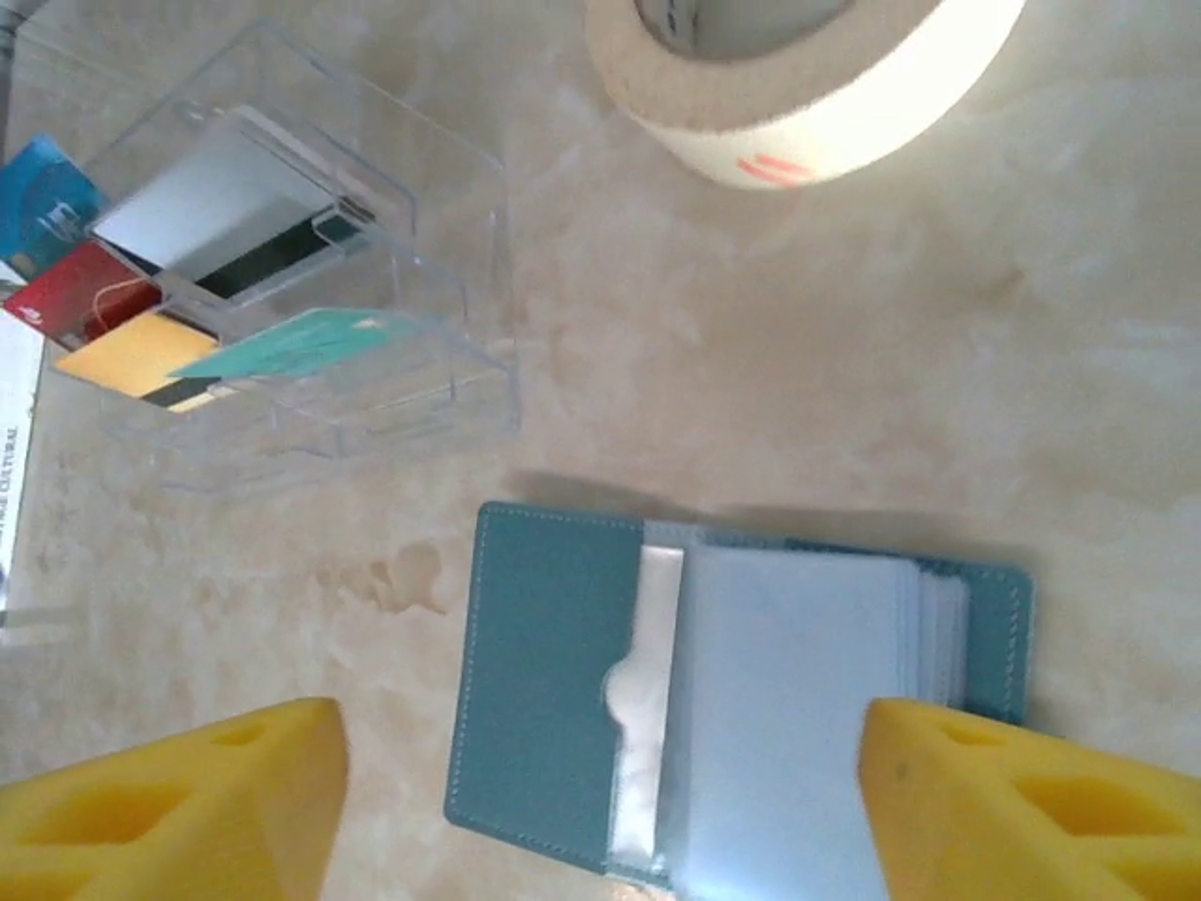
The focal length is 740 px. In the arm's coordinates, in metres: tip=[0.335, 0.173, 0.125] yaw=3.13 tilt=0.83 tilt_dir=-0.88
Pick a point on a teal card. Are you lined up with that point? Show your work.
Teal card: at (319, 338)
Going straight down, the gripper lands at: (847, 655)
Offset right in the picture ≈ -0.149 m
Offset up in the picture ≈ 0.094 m
Picture right, in the arm's axes = (cos(yaw), sin(yaw)) = (cos(3.13), sin(3.13)) = (-1.000, 0.012)
Picture up, in the arm's axes = (-sin(yaw), cos(yaw)) = (-0.012, -1.000)
Move = offset right × picture right + offset up × picture up = -0.149 × (-1.000, 0.012) + 0.094 × (-0.012, -1.000) = (0.148, -0.096) m
Target = tip + move = (0.335, 0.173) + (0.148, -0.096) = (0.483, 0.077) m
Distance to move = √(0.148² + (-0.096)²) = 0.176 m
Lined up (within 0.02 m)? 0.176 ≥ 0.02, so no
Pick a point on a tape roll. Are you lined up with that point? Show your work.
Tape roll: at (798, 113)
Going straight down, the gripper lands at: (847, 655)
Offset right in the picture ≈ 0.003 m
Offset up in the picture ≈ 0.127 m
Picture right, in the arm's axes = (cos(yaw), sin(yaw)) = (cos(3.13), sin(3.13)) = (-1.000, 0.012)
Picture up, in the arm's axes = (-sin(yaw), cos(yaw)) = (-0.012, -1.000)
Move = offset right × picture right + offset up × picture up = 0.003 × (-1.000, 0.012) + 0.127 × (-0.012, -1.000) = (-0.005, -0.127) m
Target = tip + move = (0.335, 0.173) + (-0.005, -0.127) = (0.330, 0.046) m
Distance to move = √((-0.005)² + (-0.127)²) = 0.127 m
Lined up (within 0.02 m)? 0.127 ≥ 0.02, so no
